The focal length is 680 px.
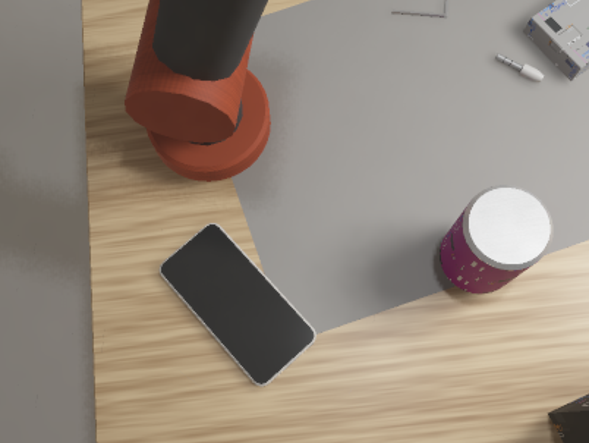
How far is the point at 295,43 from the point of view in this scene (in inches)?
29.40

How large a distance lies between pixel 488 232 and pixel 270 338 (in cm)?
22.4

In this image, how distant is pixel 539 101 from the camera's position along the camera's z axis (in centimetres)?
72.2

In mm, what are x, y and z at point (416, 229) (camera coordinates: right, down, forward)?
(122, 8, 683)

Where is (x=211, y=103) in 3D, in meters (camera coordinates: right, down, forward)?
(-0.067, -0.095, 0.548)

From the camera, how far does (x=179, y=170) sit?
68.6cm

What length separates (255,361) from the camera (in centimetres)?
63.9

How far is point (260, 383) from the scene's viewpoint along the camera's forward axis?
0.633 meters

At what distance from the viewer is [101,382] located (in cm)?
64.3

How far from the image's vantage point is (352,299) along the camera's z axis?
66.3 cm

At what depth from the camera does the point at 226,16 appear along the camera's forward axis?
17.95 inches

